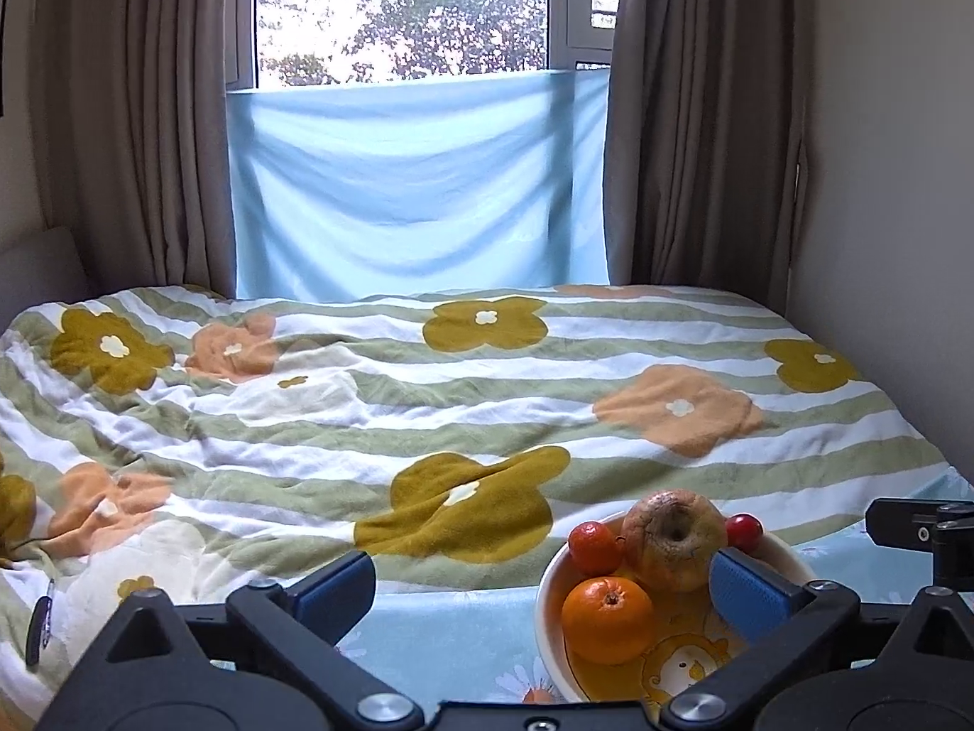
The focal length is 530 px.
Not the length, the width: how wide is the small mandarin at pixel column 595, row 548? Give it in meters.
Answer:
It measures about 0.038 meters.
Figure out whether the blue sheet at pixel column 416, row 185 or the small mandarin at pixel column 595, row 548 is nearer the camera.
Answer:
The small mandarin is closest.
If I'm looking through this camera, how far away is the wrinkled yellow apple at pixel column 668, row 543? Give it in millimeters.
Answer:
Roughly 324 millimeters.
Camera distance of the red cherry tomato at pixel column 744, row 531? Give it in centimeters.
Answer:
Maybe 34.6 centimeters.
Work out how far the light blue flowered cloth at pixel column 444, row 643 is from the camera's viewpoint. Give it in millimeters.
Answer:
It's 326 millimeters away.
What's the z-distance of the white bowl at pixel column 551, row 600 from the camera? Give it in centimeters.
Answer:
Looks like 31.9 centimeters.
